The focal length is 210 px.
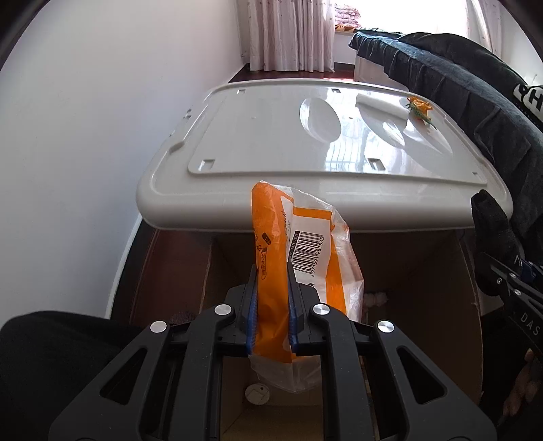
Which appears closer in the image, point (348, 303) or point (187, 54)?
point (348, 303)

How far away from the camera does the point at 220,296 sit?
0.261m

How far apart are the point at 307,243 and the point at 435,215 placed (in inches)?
6.98

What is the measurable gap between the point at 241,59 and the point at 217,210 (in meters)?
1.995

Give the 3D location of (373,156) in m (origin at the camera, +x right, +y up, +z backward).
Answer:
(0.138, 0.089, -0.255)

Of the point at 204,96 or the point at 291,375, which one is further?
the point at 204,96

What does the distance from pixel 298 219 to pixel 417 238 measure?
0.681ft

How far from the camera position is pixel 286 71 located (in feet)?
5.362

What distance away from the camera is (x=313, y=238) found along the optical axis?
0.140m

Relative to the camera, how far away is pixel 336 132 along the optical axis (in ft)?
0.966

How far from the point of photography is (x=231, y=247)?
27.1cm

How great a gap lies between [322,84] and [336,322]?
1.786ft

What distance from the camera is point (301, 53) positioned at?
4.780 ft

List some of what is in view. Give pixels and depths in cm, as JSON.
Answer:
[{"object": "cardboard box", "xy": [230, 263], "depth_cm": 31.4}]

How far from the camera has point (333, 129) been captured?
30.2cm

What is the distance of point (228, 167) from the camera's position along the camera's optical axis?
0.254 metres

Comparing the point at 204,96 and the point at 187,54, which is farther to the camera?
the point at 187,54

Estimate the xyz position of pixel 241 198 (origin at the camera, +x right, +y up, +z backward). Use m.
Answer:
(-0.033, 0.022, -0.211)
